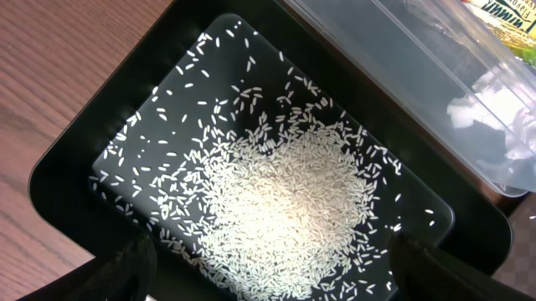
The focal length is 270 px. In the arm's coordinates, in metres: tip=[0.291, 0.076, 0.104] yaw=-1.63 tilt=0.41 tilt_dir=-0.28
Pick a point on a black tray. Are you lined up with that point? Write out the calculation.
Black tray: at (68, 206)
Spot straight below the gripper: (254, 188)
Gap right in the image ≈ -0.130 m
Gap up in the image ≈ -0.013 m
Image right, in the arm's axes = (cos(yaw), sin(yaw)) = (cos(-1.63), sin(-1.63)) = (-0.059, -0.998)
Image up, in the arm's axes = (-sin(yaw), cos(yaw)) = (0.998, -0.059)
Move = gap right * image right + gap up * image up = -0.130 * (-0.059, -0.998) + (-0.013) * (0.998, -0.059) = (-0.005, 0.131) m
Goal = tip + move = (0.291, 0.076) + (-0.005, 0.131) = (0.286, 0.207) m
Distance to move = sqrt((-0.005)^2 + 0.131^2) = 0.131 m
Lined up (within 0.02 m)? 0.131 >= 0.02, so no
